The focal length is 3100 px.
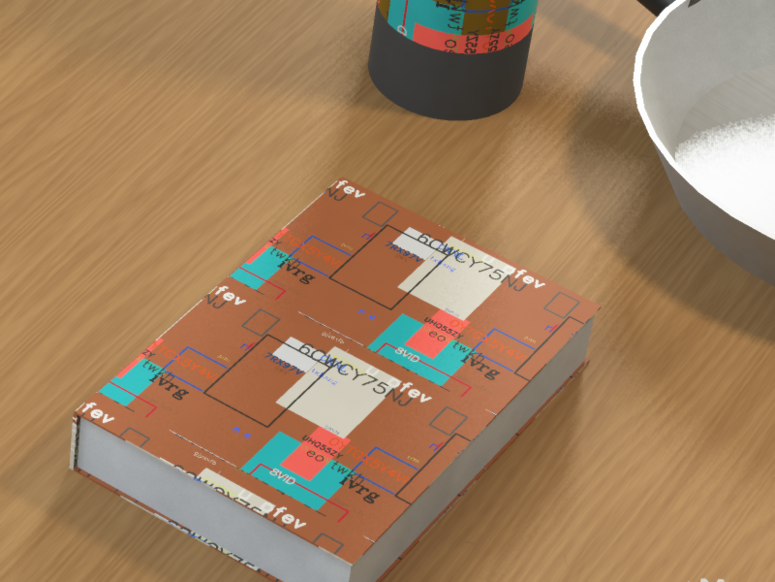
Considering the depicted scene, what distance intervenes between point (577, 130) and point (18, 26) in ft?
0.897

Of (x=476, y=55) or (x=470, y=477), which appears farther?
(x=476, y=55)

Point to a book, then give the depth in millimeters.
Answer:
[334,391], 1278 millimeters

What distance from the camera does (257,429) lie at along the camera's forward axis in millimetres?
1256

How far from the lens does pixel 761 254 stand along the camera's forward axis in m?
1.390

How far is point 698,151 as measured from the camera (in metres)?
1.476

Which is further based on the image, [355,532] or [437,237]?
[437,237]

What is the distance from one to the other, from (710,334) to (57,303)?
290 mm

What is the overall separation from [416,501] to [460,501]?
0.150 ft

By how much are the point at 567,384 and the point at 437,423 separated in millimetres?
96

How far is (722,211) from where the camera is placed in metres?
1.381

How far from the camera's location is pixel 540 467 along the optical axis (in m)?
1.305

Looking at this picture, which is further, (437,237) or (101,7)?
(101,7)

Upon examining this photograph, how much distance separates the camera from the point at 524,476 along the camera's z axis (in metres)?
1.300

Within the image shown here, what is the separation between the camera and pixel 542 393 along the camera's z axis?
1325 millimetres

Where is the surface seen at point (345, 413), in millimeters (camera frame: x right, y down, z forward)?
(-17, 50, 1269)

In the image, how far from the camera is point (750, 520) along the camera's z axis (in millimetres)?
1296

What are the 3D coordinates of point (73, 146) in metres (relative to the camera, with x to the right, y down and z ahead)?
(-0.145, -0.066, 1.430)
